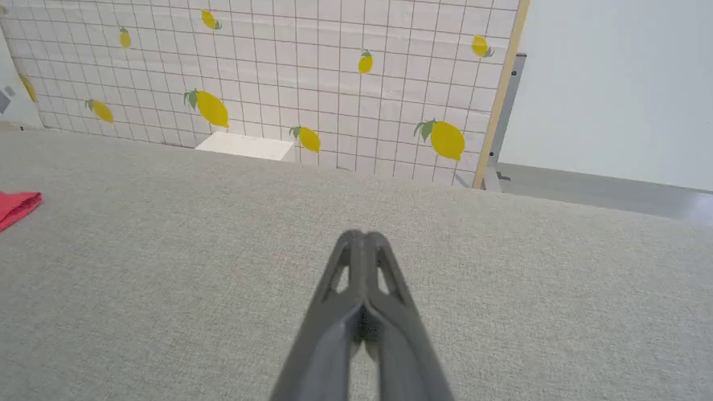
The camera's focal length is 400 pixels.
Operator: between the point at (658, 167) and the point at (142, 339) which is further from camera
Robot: The point at (658, 167)
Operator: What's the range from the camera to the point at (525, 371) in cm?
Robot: 24.5 centimeters
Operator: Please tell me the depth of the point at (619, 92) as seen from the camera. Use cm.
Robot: 98.0 centimeters
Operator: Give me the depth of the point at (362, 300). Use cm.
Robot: 8.1 centimeters
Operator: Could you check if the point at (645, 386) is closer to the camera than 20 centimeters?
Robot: Nope
